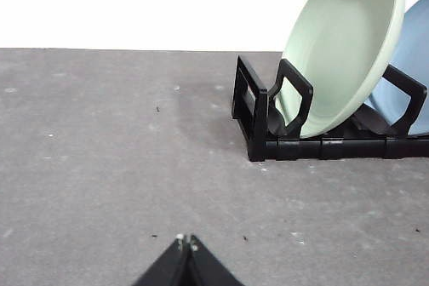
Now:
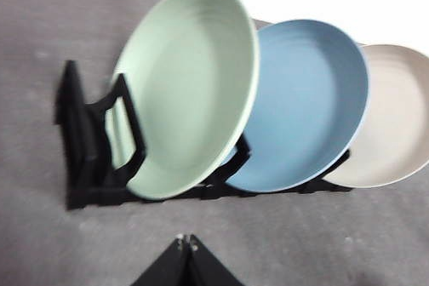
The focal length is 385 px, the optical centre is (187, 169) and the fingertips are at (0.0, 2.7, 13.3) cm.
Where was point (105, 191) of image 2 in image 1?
[280, 143]
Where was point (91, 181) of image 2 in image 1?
[266, 133]
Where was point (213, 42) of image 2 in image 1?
out of view
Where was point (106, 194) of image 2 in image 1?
[282, 146]
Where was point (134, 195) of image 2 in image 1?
[309, 147]
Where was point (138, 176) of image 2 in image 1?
[309, 125]
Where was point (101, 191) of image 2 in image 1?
[277, 143]
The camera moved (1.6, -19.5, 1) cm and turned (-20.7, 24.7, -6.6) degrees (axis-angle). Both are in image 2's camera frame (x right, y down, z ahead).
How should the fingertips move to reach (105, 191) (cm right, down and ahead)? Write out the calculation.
In image 1: (280, 143)
Lens distortion: small
Without the rotation = (280, 143) rotated by (20.7, -24.7, 6.6) degrees = (122, -6)
Shift in y = -6 − 191 = -197 px
Pixels from centre = -6 − 169 = -175 px
Depth = (focal length × move down − pixels from centre × move ahead) ÷ shift = (385 × (-19.5) − (-175) × 1) ÷ (-197) = (-7507.5 − (-175)) ÷ (-197) = -7332.5 ÷ (-197) = 37.2 cm
Right of the camera = (x − centre x) × depth ÷ focal length = (105 − 187) × 37.2 ÷ 385 = -7.9 cm
Down from the camera = (y − centre y) × depth ÷ focal length = (191 − 169) × 37.2 ÷ 385 = 2.1 cm
From the fingertips = (right, down, depth) − fingertips = (-7.9, 2.1, 37.2) − (0.0, 2.7, 13.3) = (-7.9, -0.6, 23.9) cm
Would closing now pinch that exact spot? no
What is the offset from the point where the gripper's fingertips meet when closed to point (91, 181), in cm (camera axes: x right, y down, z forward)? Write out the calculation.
In image 1: (266, 133)
Lens distortion: small
Without the rotation = (266, 133) rotated by (20.7, -24.7, 6.6) degrees = (108, -21)
Shift in y = -21 − 181 = -202 px
Pixels from centre = -21 − 169 = -190 px
Depth = (focal length × move down − pixels from centre × move ahead) ÷ shift = (385 × (-19.5) − (-190) × 1) ÷ (-202) = (-7507.5 − (-190)) ÷ (-202) = -7317.5 ÷ (-202) = 36.2 cm
Right of the camera = (x − centre x) × depth ÷ focal length = (91 − 187) × 36.2 ÷ 385 = -9.0 cm
Down from the camera = (y − centre y) × depth ÷ focal length = (181 − 169) × 36.2 ÷ 385 = 1.1 cm
From the fingertips = (right, down, depth) − fingertips = (-9.0, 1.1, 36.2) − (0.0, 2.7, 13.3) = (-9.0, -1.6, 22.9) cm
Would closing now pinch that exact spot? no
